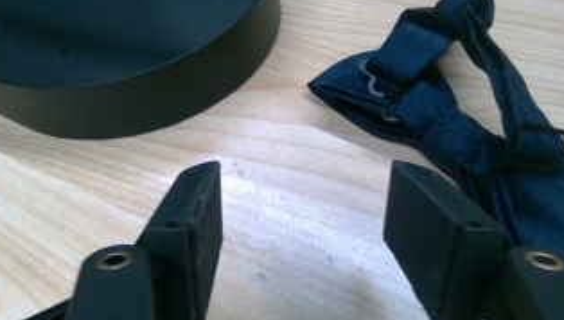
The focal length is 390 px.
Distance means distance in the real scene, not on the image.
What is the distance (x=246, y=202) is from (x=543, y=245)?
0.308 feet

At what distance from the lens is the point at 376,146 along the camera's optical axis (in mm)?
151

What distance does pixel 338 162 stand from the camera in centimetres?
14.8

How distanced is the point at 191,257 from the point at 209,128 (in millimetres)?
95

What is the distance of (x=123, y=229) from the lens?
13.6cm

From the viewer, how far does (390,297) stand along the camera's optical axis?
0.390 ft

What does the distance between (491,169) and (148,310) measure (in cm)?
10.9

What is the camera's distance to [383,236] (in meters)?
0.123

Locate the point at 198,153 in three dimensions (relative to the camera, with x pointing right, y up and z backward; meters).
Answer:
(-0.033, 0.002, -0.153)

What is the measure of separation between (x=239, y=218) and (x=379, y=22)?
121 mm

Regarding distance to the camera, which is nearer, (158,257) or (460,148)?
(158,257)

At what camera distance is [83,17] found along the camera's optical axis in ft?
0.671

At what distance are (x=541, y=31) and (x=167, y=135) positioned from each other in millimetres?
176

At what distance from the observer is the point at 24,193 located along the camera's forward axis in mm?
147

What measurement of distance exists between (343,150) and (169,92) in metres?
0.069

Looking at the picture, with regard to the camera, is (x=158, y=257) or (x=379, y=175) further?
(x=379, y=175)

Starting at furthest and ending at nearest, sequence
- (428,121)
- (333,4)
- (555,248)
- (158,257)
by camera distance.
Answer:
(333,4), (428,121), (555,248), (158,257)

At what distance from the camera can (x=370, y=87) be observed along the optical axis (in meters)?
0.146

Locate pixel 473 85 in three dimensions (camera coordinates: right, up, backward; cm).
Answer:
(8.0, 3.1, -16.7)

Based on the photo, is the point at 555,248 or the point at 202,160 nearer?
the point at 555,248

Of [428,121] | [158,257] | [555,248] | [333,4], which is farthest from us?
[333,4]

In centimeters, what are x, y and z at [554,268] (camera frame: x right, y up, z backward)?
(4.4, -1.8, -6.3)

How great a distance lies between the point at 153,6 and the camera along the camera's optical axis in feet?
0.676
